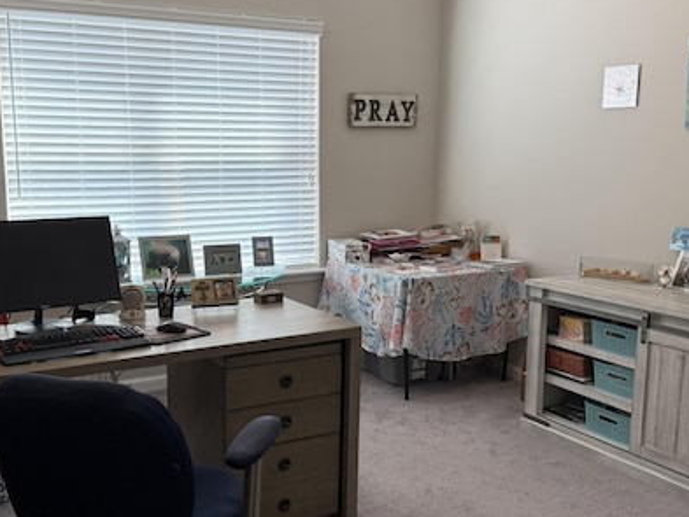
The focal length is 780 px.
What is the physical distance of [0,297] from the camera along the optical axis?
8.13 feet

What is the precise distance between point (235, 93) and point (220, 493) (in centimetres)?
290

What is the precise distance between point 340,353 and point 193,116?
80.3 inches

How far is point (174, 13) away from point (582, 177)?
2326 millimetres

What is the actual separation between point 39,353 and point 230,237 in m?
2.24

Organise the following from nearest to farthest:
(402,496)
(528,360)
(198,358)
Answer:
1. (198,358)
2. (402,496)
3. (528,360)

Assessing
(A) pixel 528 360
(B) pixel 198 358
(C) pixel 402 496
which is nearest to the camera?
(B) pixel 198 358

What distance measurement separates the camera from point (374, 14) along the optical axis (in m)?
4.80

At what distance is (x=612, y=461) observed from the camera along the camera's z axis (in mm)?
3488

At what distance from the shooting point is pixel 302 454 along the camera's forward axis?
279cm

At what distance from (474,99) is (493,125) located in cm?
24

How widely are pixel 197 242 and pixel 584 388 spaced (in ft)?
7.19

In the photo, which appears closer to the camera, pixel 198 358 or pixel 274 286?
pixel 198 358

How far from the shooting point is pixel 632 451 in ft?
11.2

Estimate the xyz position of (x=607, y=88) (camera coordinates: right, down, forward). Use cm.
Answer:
(132, -86, 405)

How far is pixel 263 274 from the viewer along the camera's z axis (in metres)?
4.52

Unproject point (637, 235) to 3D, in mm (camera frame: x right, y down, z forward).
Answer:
(1435, -111, 3941)

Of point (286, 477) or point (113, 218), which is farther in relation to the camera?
point (113, 218)

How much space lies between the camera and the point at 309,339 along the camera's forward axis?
8.89 ft

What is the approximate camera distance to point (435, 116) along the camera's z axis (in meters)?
5.15

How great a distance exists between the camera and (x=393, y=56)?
492cm

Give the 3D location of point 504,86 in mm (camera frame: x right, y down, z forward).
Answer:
(930, -1005, 4662)
